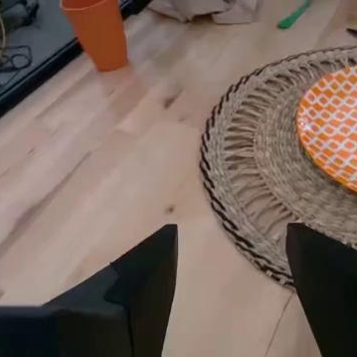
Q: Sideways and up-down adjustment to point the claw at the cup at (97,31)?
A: Left 16.2 cm / up 10.1 cm.
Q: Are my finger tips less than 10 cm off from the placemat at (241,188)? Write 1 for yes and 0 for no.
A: 0
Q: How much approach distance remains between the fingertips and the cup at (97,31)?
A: 40.6 cm.
